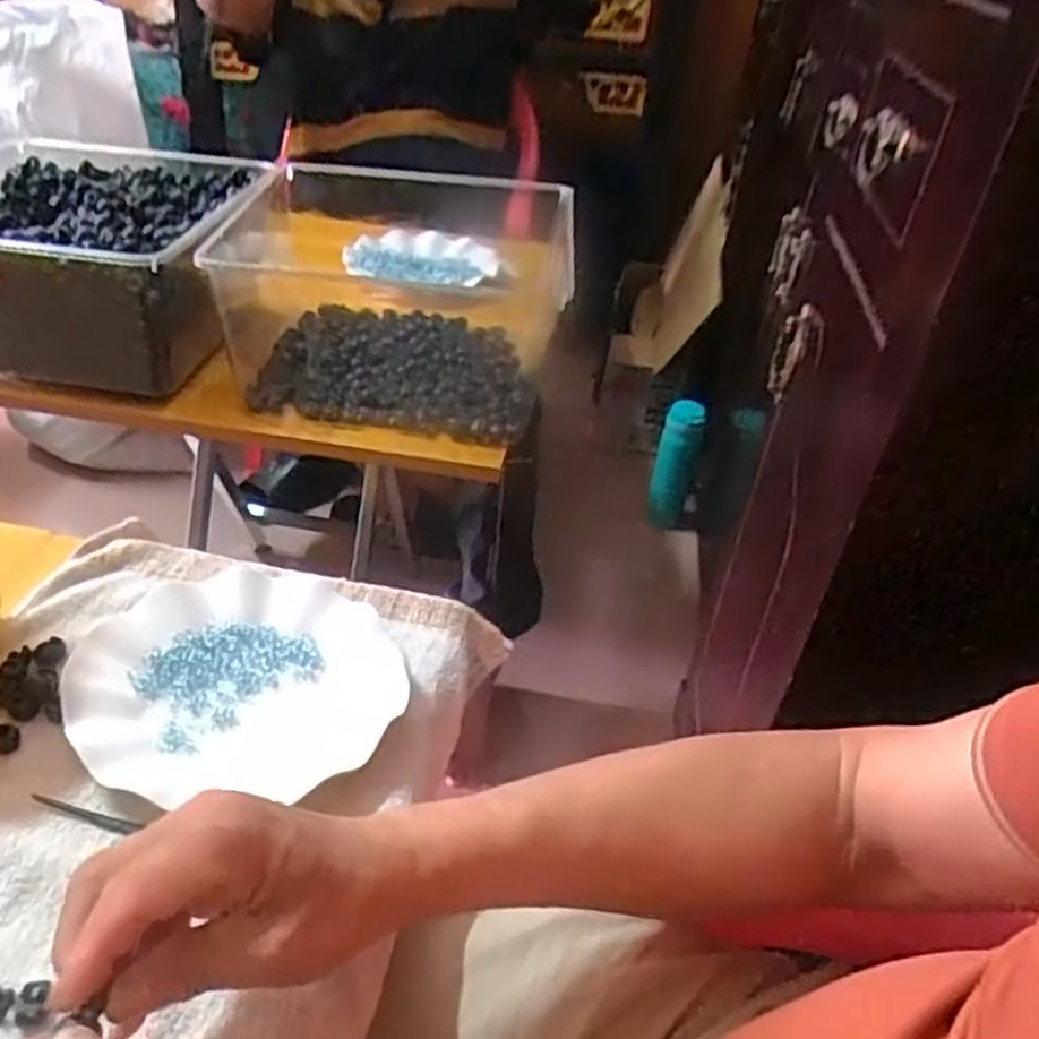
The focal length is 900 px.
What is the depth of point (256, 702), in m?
0.51
